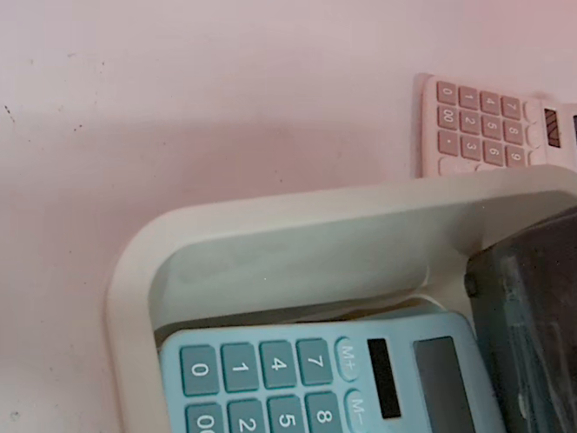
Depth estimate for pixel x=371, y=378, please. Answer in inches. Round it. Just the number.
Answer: 9
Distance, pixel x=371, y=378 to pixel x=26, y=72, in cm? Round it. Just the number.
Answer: 26
